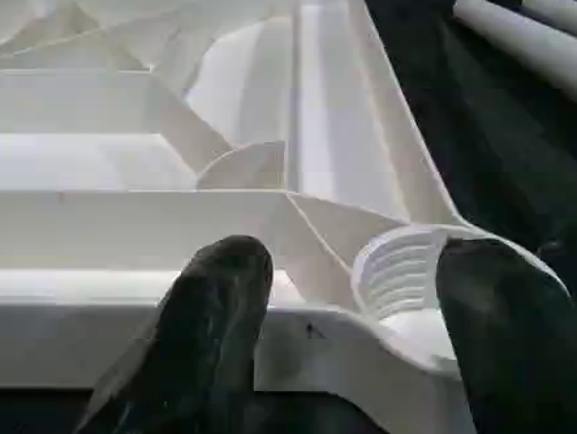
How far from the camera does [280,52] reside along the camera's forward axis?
330 mm

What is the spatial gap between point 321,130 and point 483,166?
0.219 feet

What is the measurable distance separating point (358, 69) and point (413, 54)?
0.055m

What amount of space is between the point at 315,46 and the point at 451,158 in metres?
0.142

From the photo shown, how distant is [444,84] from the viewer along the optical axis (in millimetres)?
292

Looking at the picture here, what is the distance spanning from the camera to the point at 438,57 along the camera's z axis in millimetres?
326

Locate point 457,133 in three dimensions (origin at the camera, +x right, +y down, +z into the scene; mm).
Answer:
(73, -36, 242)

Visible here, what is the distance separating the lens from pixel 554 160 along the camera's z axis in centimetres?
22.0

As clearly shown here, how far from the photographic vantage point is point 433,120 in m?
0.255

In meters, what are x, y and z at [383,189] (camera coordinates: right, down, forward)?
(0.033, -0.010, 0.198)

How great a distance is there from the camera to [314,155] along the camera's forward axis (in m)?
0.217

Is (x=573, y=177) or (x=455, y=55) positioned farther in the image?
(x=455, y=55)

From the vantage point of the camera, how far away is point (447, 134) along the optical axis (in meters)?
0.241

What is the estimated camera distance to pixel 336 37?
13.76 inches

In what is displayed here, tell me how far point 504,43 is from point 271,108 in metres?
0.153

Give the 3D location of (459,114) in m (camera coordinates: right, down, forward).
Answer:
(0.079, -0.048, 0.261)

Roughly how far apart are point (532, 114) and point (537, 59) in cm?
4.8

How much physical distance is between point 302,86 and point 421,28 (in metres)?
0.149

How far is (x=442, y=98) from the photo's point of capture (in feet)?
0.904
